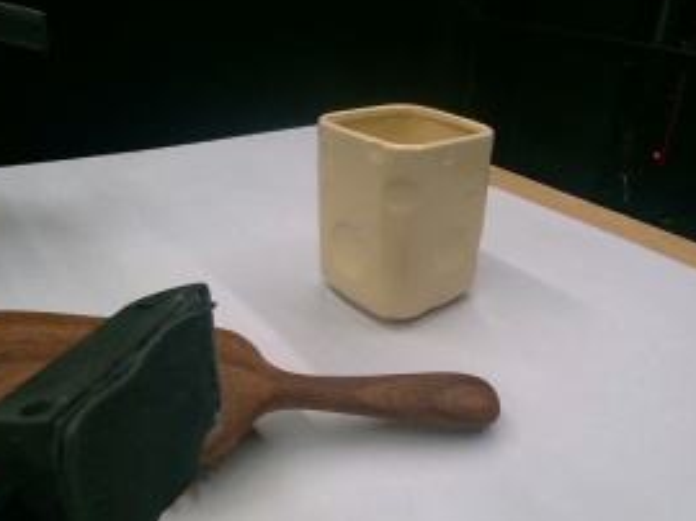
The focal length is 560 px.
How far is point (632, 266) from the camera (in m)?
0.422
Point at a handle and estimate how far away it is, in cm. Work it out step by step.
Pixel: (442, 401)
Edge pixels: (274, 399), (496, 399)
Apparent size = 496 − 274 = 222 px
Actual size ≈ 9.5 cm
Depth = focal length × actual size / apparent size = 560 × 9.5 / 222 = 24.0 cm
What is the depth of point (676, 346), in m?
0.328
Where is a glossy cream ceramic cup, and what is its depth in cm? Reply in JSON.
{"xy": [403, 153], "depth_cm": 27.7}
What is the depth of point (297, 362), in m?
0.294
